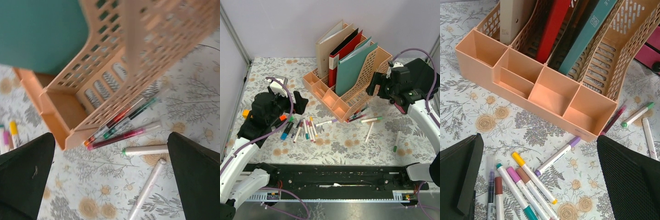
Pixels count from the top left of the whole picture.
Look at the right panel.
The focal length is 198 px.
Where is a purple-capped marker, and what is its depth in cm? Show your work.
Position in the image: (557, 156)
Edges: (535, 174), (579, 137)
Apparent size = sqrt((579 - 535)^2 + (174 - 137)^2) = 57 px
Physical size: about 12.3 cm
Distance from the camera = focal length * physical size / apparent size = 198 * 12.3 / 57 = 42.7 cm
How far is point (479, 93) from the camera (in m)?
0.432
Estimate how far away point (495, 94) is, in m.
0.439
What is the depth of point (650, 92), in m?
0.538
